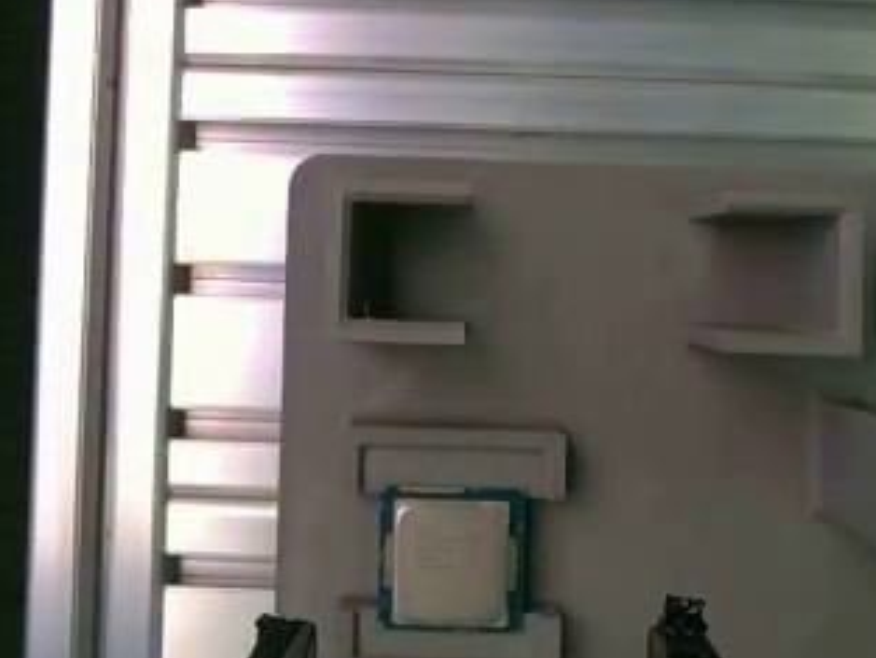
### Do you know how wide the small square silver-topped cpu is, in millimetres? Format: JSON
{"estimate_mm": 34}

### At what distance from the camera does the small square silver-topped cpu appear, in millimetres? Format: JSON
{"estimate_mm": 282}

